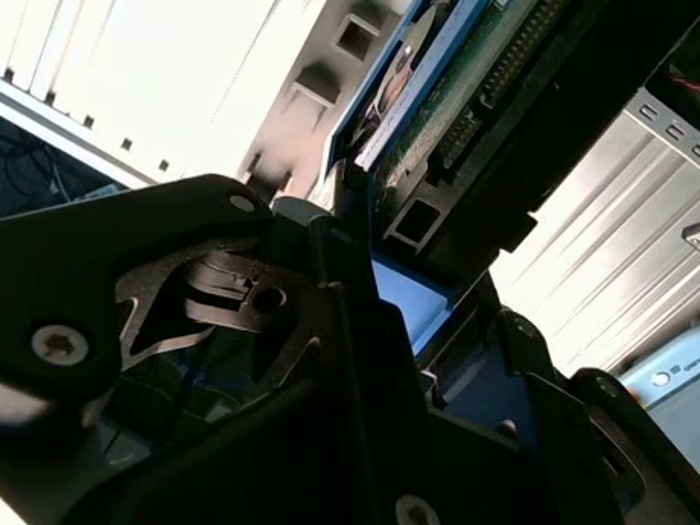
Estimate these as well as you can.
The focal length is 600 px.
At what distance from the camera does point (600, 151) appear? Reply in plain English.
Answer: Estimated at 54.4 cm.
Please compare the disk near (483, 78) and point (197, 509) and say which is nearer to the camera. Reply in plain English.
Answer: Going with point (197, 509).
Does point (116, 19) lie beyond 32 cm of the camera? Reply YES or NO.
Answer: YES
